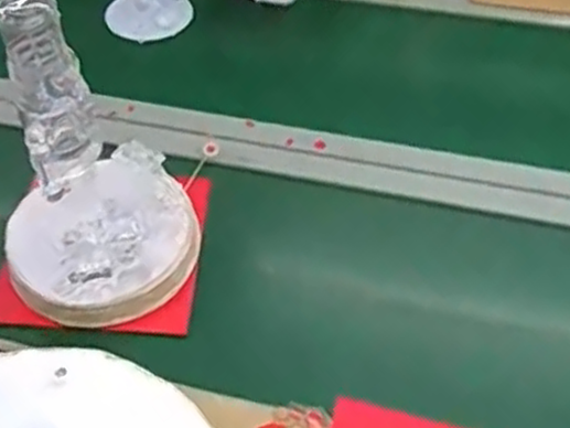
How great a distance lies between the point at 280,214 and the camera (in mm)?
992

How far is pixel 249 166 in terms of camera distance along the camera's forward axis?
3.187ft

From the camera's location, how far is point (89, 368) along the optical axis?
41.6cm

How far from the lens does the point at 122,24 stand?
1139 mm

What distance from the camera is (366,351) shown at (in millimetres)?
1022

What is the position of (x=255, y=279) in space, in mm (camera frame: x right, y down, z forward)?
(-41, 82, 1007)

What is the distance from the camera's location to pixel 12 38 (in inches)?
25.82

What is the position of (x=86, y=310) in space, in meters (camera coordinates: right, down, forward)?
(-0.207, 0.099, 0.806)

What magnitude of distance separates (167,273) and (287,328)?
249 millimetres

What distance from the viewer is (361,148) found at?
99.1 centimetres

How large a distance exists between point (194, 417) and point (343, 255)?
616 millimetres

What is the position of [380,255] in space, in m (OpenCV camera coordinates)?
(0.118, 0.051, 1.005)

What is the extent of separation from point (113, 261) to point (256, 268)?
10.35 inches

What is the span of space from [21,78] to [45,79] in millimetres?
29

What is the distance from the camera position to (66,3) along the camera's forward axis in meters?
1.19

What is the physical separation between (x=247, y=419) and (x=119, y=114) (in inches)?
18.23

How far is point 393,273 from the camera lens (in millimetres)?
1007
